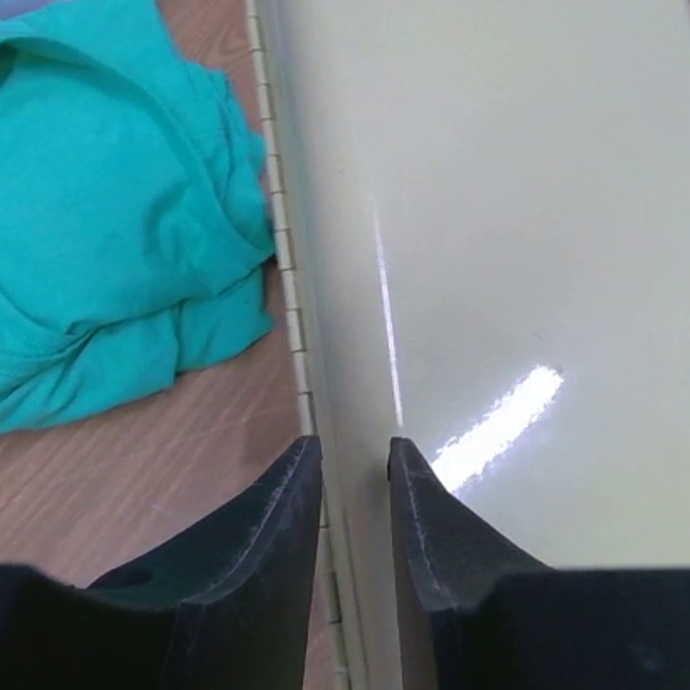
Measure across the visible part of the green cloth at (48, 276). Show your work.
Actual size: about 20.4 cm
Endpoints: (21, 17), (64, 422)
Apparent size = sqrt((64 - 21)^2 + (422 - 17)^2) = 407 px
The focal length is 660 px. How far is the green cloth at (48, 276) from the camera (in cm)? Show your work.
Depth = focal length * actual size / apparent size = 660 * 20.4 / 407 = 33.1 cm
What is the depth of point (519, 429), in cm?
16.7
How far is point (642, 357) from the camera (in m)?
0.180
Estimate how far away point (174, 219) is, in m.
0.338
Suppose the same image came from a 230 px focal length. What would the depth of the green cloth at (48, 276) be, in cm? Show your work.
Depth = focal length * actual size / apparent size = 230 * 20.4 / 407 = 11.5 cm
